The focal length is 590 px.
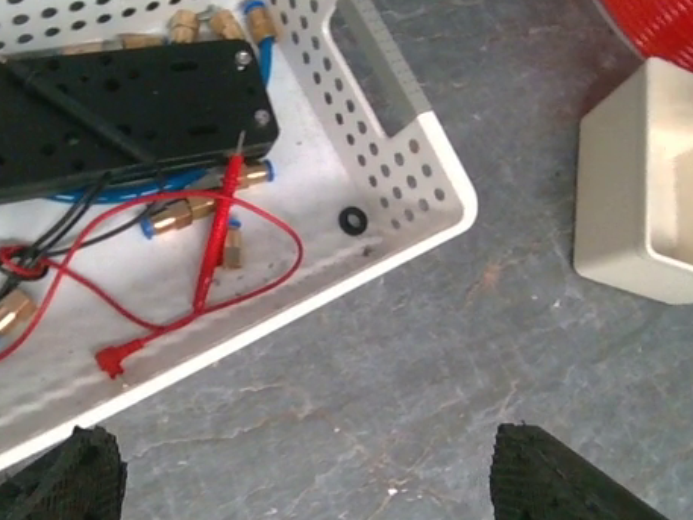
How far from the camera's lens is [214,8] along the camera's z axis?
384 millimetres

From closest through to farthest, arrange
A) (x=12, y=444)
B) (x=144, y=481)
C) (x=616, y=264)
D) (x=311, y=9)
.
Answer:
1. (x=12, y=444)
2. (x=144, y=481)
3. (x=311, y=9)
4. (x=616, y=264)

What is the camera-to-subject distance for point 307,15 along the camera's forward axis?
364mm

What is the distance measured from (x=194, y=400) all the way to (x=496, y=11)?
14.71 inches

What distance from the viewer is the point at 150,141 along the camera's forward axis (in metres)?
0.321

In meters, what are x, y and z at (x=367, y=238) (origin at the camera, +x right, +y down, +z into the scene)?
(0.014, -0.012, 0.385)

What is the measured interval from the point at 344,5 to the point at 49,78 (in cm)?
16.2

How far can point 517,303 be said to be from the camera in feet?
1.360

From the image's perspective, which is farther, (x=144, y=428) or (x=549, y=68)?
(x=549, y=68)

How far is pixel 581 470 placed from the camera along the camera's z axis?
0.080 metres

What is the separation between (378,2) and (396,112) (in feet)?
0.501

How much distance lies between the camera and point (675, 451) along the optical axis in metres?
0.428

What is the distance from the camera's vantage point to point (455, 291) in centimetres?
40.0

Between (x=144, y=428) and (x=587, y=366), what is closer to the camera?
(x=144, y=428)

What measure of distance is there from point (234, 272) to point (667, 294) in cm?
30.7

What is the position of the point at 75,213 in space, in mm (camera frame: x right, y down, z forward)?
(-147, -25, 322)

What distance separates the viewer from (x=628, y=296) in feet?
1.482

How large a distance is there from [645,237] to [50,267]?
34.3 centimetres

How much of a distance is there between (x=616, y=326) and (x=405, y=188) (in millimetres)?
203

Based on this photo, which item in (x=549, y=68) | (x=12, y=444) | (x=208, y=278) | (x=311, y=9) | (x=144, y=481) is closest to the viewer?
(x=12, y=444)

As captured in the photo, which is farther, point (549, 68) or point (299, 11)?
point (549, 68)

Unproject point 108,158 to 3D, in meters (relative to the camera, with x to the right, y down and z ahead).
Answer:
(-0.123, -0.052, 0.310)

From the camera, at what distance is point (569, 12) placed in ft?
1.686
